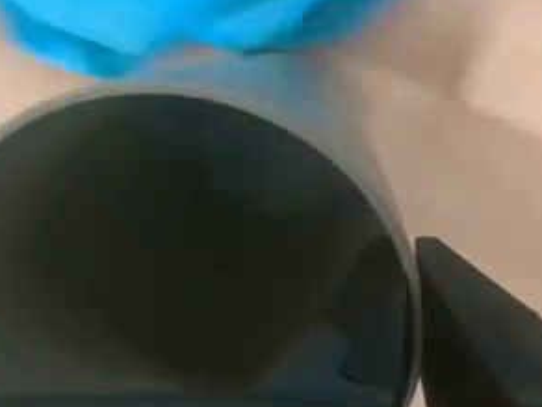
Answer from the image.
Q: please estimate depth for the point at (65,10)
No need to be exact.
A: 23 centimeters.
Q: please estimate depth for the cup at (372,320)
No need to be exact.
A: 7 centimeters.
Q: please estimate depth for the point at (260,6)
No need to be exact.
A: 21 centimeters.
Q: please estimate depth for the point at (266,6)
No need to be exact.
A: 21 centimeters.
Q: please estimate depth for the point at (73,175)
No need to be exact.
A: 14 centimeters.
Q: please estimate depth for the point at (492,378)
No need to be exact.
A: 6 centimeters.
